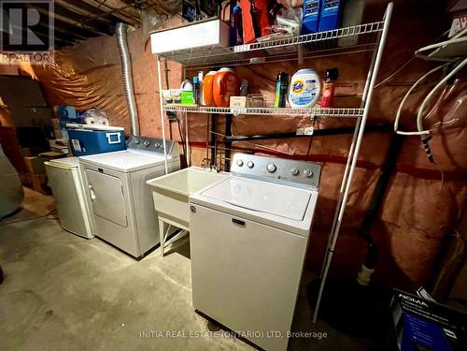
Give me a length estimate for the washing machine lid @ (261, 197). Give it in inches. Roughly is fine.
24 in, roughly.
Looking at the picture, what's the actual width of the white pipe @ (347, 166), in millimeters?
About 25 mm across.
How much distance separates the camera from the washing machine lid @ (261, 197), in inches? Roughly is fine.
Close to 51 in.
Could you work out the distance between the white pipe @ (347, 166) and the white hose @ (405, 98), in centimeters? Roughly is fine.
Roughly 47 cm.
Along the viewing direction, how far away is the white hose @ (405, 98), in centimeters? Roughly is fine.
I'd estimate 123 cm.
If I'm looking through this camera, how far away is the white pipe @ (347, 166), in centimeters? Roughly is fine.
Somewhere near 135 cm.
